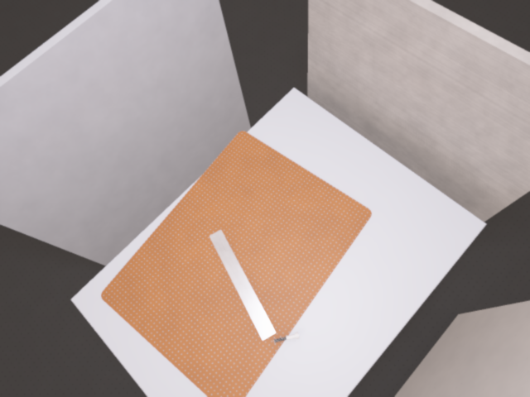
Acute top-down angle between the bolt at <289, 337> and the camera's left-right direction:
13°
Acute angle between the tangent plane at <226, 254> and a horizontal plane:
0°
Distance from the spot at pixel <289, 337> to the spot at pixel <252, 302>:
0.102 metres
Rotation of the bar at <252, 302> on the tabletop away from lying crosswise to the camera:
61°
